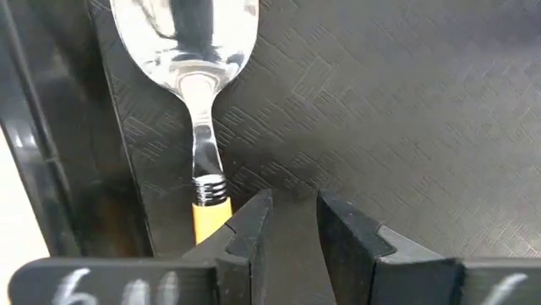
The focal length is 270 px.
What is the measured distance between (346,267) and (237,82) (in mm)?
70

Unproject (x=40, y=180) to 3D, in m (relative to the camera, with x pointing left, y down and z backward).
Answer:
(0.066, 0.007, -0.077)

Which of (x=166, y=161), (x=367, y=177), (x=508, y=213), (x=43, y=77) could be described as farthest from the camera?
(x=508, y=213)

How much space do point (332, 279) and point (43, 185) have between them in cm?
9.1

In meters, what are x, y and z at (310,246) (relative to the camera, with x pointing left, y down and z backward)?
(-0.017, 0.042, -0.123)

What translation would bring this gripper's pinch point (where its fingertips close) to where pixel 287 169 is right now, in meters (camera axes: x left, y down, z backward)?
(0.004, -0.013, -0.002)

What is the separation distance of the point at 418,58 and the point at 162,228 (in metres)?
0.124

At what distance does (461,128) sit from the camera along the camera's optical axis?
0.414ft

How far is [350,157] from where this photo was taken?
117 millimetres

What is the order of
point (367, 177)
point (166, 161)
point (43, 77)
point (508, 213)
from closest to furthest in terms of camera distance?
point (43, 77)
point (166, 161)
point (367, 177)
point (508, 213)

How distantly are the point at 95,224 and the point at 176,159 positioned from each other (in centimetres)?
3.3

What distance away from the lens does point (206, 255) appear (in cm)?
5.8

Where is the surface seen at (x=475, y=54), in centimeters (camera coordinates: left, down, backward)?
(-8.9, -4.4, -11.9)

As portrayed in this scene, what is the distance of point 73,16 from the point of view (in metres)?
0.081

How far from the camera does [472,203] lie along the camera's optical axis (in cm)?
13.9

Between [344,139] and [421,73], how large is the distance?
0.043 meters

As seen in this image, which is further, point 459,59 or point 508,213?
point 508,213

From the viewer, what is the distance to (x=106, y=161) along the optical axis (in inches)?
3.57

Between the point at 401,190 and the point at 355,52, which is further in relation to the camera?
the point at 401,190

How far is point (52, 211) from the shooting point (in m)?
0.079

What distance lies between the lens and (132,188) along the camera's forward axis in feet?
0.323

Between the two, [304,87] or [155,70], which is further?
[304,87]

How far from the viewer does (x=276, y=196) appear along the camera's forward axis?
0.371 feet

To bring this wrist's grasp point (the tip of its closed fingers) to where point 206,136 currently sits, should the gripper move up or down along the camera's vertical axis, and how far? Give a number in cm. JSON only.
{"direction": "up", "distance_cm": 2.5}

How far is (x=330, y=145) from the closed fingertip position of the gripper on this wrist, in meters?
0.027

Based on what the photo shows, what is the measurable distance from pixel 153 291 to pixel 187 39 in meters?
0.072

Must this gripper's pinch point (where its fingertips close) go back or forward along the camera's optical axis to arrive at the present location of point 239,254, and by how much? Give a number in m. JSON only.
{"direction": "back", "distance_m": 0.051}
